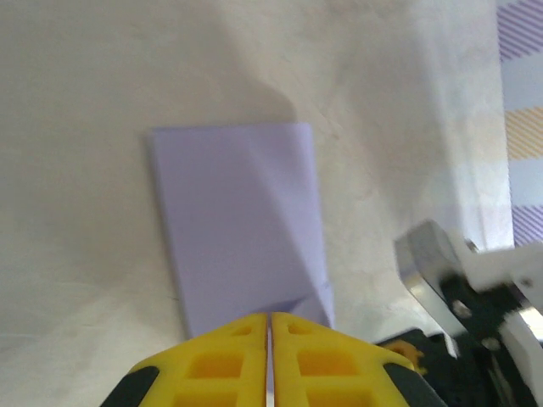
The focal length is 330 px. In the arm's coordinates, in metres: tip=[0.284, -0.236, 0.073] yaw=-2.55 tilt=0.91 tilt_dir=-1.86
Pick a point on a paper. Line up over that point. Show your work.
Paper: pixel (238, 188)
Going straight down, the gripper lands at: (170, 300)
Offset right in the image ~ 0.033 m
Offset up in the image ~ 0.048 m
Image right, in the arm's axes = (cos(yaw), sin(yaw)) = (cos(-2.55), sin(-2.55)) = (-0.830, -0.558)
Image up, in the arm's axes = (-sin(yaw), cos(yaw)) = (0.558, -0.830)
Move = offset right * image right + offset up * image up = 0.033 * (-0.830, -0.558) + 0.048 * (0.558, -0.830) = (-0.001, -0.058) m
Goal = tip + move = (0.284, -0.236) + (-0.001, -0.058) = (0.283, -0.294) m
Length of the move = sqrt((-0.001)**2 + (-0.058)**2) = 0.058 m
Already lined up (within 0.02 m)? 0.058 >= 0.02, so no
